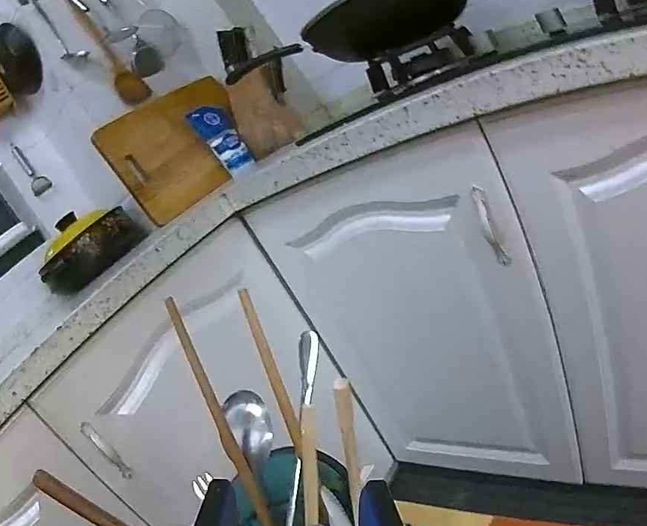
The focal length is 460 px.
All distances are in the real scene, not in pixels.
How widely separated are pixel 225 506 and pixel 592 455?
78.1 centimetres

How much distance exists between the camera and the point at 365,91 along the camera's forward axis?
1154mm

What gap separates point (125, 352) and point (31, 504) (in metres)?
0.257

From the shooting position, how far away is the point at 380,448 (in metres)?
0.970

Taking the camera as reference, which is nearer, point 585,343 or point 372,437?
point 585,343

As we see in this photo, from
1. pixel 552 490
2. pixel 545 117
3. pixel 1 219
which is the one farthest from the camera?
pixel 1 219

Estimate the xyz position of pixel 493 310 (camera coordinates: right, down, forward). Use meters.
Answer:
(0.243, 0.058, 0.628)

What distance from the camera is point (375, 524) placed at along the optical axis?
94mm

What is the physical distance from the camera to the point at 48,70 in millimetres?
915

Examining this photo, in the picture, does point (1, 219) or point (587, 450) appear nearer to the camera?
point (587, 450)

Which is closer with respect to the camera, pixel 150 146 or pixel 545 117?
pixel 545 117

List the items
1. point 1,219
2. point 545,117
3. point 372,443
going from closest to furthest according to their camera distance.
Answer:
point 545,117 < point 372,443 < point 1,219

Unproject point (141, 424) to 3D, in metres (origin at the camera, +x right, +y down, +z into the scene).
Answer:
(-0.265, 0.225, 0.601)

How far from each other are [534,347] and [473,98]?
362 millimetres

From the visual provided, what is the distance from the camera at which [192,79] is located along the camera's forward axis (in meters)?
1.149

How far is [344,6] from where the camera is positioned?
63.9cm

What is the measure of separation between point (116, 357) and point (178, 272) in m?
0.167

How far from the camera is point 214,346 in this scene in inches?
28.42

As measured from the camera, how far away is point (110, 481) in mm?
547

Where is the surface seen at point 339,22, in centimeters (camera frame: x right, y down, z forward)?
(3.1, -39.3, 67.4)

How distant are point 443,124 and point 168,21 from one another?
938mm

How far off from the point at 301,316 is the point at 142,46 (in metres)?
0.802

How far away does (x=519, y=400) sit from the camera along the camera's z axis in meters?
0.688
